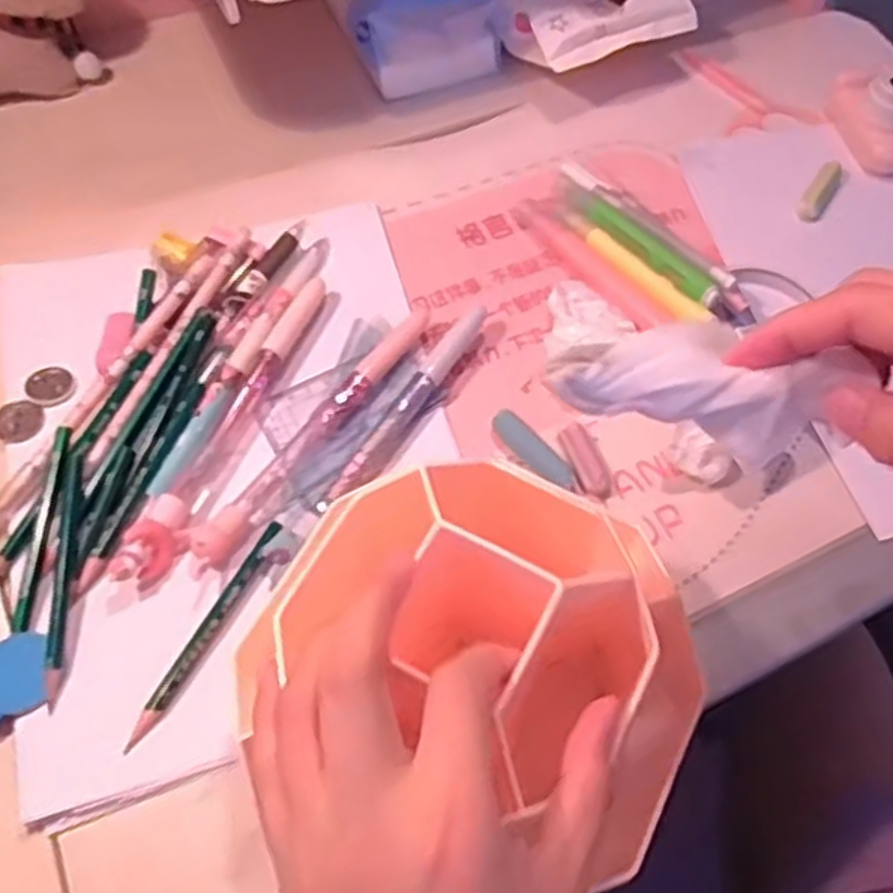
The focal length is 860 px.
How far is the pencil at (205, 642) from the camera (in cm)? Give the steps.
Edges: (285, 534), (125, 748)
Actual size across the view ≈ 12.1 cm
Size in pixels = √((285 − 125)² + (748 − 534)²) = 267 px
Depth = focal length × actual size ÷ size in pixels = 860 × 12.1 ÷ 267 = 39.0 cm
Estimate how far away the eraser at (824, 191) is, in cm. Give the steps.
Edges: (839, 161), (802, 220)
Actual size across the view ≈ 4.6 cm
Size in pixels = √((839 − 802)² + (220 − 161)²) = 70 px
Depth = focal length × actual size ÷ size in pixels = 860 × 4.6 ÷ 70 = 56.5 cm
